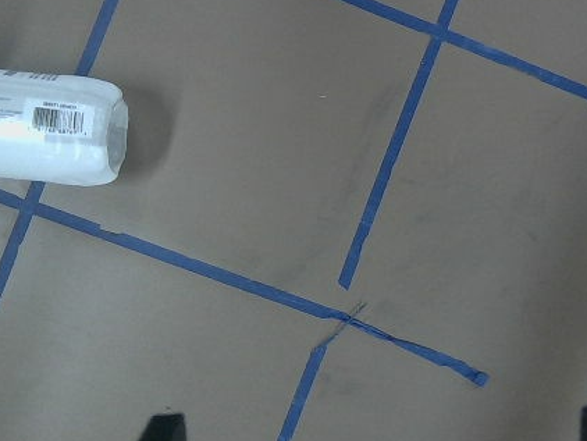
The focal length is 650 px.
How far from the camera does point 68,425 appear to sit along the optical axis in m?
0.51

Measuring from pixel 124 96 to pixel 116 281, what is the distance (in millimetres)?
141

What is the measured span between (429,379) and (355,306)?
0.08 m

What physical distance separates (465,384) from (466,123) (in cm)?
20.9

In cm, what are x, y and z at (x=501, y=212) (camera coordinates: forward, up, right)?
(51.1, 0.7, 16.7)

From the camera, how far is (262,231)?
1.658 ft

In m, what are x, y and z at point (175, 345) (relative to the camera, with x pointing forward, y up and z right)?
(0.508, -0.096, -0.090)

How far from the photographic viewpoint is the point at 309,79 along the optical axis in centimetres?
50.1

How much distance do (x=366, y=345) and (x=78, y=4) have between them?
34.3 centimetres

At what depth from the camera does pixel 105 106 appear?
0.44 meters

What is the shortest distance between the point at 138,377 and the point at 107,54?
248 millimetres

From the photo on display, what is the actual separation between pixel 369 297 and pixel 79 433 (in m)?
0.24

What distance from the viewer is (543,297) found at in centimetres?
51.5

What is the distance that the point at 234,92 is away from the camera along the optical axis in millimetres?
499

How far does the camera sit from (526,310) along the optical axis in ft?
1.69

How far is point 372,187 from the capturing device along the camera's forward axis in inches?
19.93

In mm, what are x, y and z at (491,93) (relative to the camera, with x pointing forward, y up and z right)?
(506, 101, 159)

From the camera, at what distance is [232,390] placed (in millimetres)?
511
